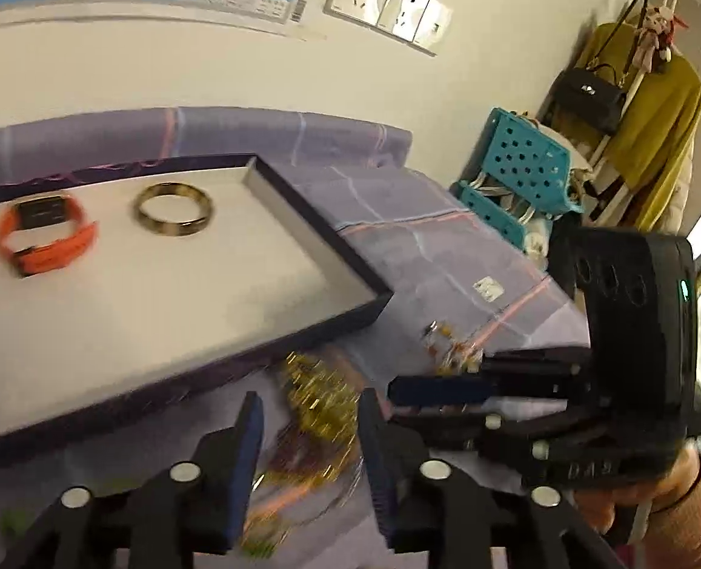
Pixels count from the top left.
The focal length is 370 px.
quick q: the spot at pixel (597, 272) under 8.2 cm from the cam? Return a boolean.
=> false
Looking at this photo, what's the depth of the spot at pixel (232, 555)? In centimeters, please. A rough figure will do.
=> 12 cm
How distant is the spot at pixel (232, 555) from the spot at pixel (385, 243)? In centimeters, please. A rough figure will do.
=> 28 cm
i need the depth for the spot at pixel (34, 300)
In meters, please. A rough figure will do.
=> 0.16 m
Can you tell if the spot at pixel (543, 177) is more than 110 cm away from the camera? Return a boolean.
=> false
